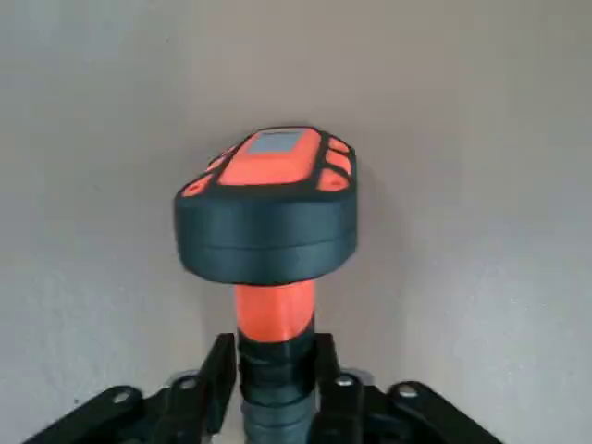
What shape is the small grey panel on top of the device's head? It is roughly rectangular.
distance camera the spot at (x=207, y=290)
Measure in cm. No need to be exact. Roughly 20 cm.
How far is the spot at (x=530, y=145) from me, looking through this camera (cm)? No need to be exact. It's about 18 cm away.
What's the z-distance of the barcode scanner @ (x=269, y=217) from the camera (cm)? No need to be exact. It's roughly 10 cm from the lens.
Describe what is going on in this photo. A black and orange device with a wide head stands upright between two black gripper fingers. Its top has a small grey panel and several orange button-like patches. Behind it is a plain greyish surface with nothing else on it.
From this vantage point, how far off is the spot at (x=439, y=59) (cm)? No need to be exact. About 18 cm.
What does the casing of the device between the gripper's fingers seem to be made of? It seems to be made of plastic.
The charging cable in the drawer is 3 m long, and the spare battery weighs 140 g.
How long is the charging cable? 3 m
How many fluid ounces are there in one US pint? There are 16 US fluid ounces in one US pint.
